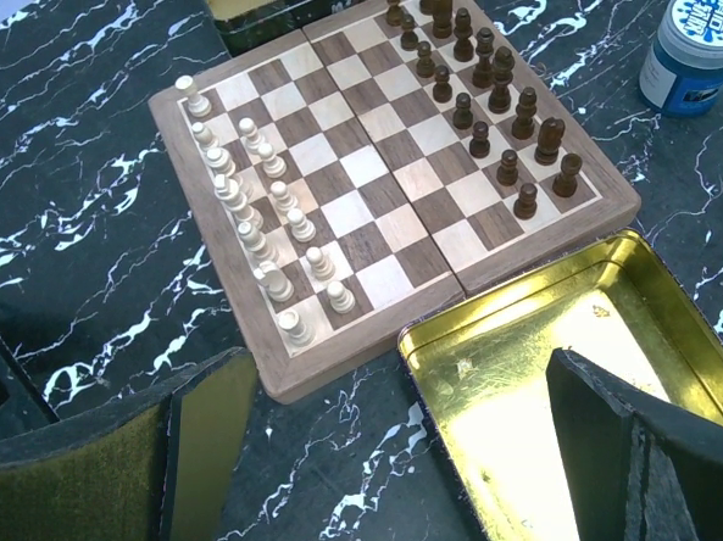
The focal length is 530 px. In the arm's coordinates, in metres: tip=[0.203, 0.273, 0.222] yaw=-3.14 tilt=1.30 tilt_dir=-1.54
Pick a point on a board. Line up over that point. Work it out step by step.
Board: at (274, 88)
Going straight down, the gripper lands at: (440, 460)
Offset right in the image ≈ -0.127 m
Offset up in the image ≈ 0.290 m
Image right, in the arm's axes = (cos(yaw), sin(yaw)) = (cos(-3.14), sin(-3.14)) = (-1.000, -0.002)
Image up, in the arm's axes = (-sin(yaw), cos(yaw)) = (0.002, -1.000)
Move = offset right × image right + offset up × image up = -0.127 × (-1.000, -0.002) + 0.290 × (0.002, -1.000) = (0.128, -0.290) m
New position = tip + move = (0.203, 0.273) + (0.128, -0.290) = (0.331, -0.017) m
Length of the move = √(0.128² + (-0.290)²) = 0.317 m
Lined up before moving (within 0.02 m)? 0.317 ≥ 0.02, so no
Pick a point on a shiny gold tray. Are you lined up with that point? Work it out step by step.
Shiny gold tray: at (601, 304)
Going straight down, the gripper lands at: (440, 460)
Offset right in the image ≈ 0.114 m
Offset up in the image ≈ 0.100 m
Image right, in the arm's axes = (cos(yaw), sin(yaw)) = (cos(-3.14), sin(-3.14)) = (-1.000, -0.002)
Image up, in the arm's axes = (-sin(yaw), cos(yaw)) = (0.002, -1.000)
Move = offset right × image right + offset up × image up = 0.114 × (-1.000, -0.002) + 0.100 × (0.002, -1.000) = (-0.114, -0.100) m
New position = tip + move = (0.203, 0.273) + (-0.114, -0.100) = (0.089, 0.173) m
Length of the move = √((-0.114)² + (-0.100)²) = 0.152 m
Lined up (within 0.02 m)? 0.152 ≥ 0.02, so no
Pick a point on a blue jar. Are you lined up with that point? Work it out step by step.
Blue jar: at (710, 27)
Going straight down, the gripper lands at: (440, 460)
Offset right in the image ≈ 0.201 m
Offset up in the image ≈ 0.278 m
Image right, in the arm's axes = (cos(yaw), sin(yaw)) = (cos(-3.14), sin(-3.14)) = (-1.000, -0.002)
Image up, in the arm's axes = (-sin(yaw), cos(yaw)) = (0.002, -1.000)
Move = offset right × image right + offset up × image up = 0.201 × (-1.000, -0.002) + 0.278 × (0.002, -1.000) = (-0.200, -0.278) m
New position = tip + move = (0.203, 0.273) + (-0.200, -0.278) = (0.003, -0.005) m
Length of the move = √((-0.200)² + (-0.278)²) = 0.342 m
Lined up (within 0.02 m)? 0.342 ≥ 0.02, so no
